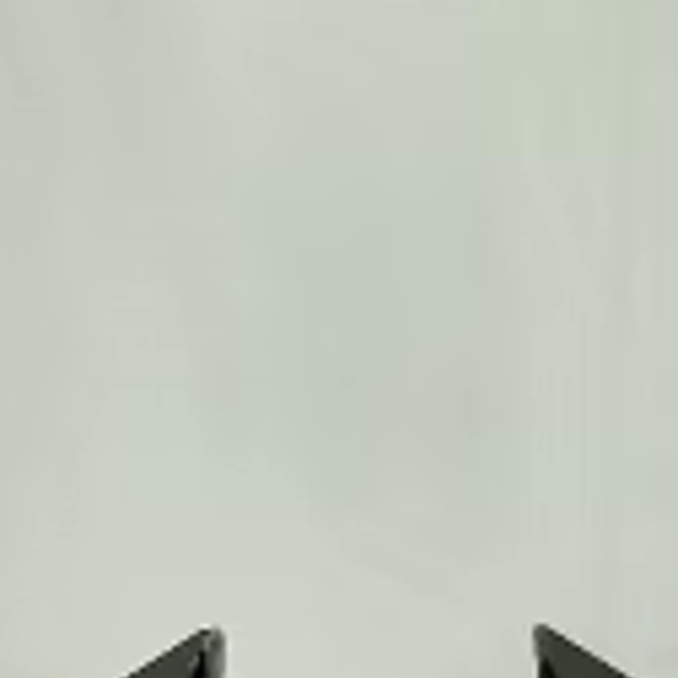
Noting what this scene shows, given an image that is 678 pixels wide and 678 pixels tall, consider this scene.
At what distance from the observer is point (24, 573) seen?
0.35 meters

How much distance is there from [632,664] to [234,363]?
122mm

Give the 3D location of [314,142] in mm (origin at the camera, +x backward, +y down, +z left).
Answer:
(-289, -45, 6)

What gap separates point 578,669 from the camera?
154mm

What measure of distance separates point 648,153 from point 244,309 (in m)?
0.10

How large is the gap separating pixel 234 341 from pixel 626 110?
0.354 ft

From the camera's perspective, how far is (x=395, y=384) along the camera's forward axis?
29.5 centimetres

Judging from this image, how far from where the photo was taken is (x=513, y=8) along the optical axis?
26.7cm

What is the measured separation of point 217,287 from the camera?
0.31m

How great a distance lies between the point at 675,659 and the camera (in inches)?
11.16

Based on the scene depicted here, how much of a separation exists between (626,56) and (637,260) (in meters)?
0.04

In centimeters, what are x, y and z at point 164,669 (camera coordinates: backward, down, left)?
(-14.6, 4.0, 2.1)

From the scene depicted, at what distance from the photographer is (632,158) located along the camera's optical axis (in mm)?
265

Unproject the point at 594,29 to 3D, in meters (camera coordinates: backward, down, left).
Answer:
(-0.262, -0.063, -0.052)

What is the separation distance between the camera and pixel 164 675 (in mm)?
144

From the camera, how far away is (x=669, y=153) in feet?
0.86
